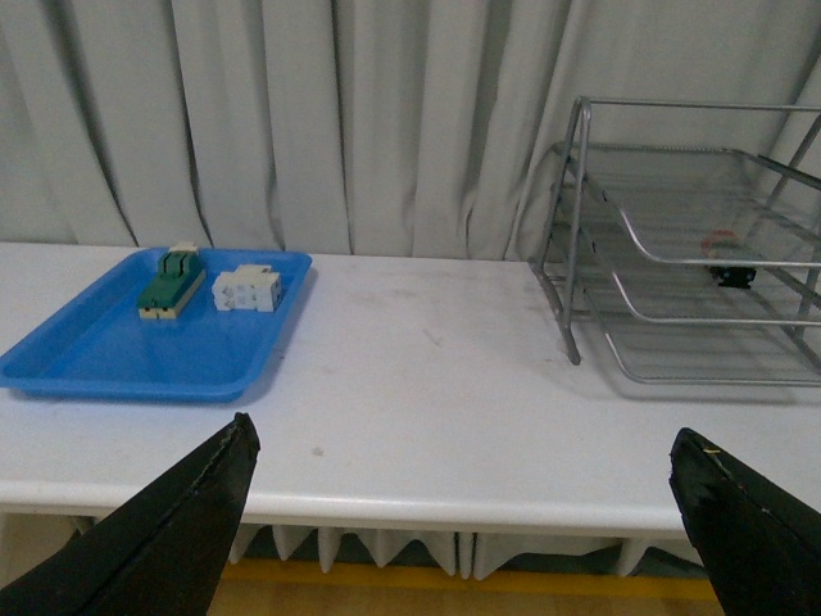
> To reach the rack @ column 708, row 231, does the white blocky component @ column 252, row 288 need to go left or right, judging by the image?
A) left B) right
B
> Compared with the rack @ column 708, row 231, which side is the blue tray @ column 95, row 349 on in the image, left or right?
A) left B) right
A
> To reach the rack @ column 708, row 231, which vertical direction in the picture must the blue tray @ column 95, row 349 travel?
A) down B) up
B
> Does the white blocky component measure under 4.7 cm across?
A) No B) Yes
A
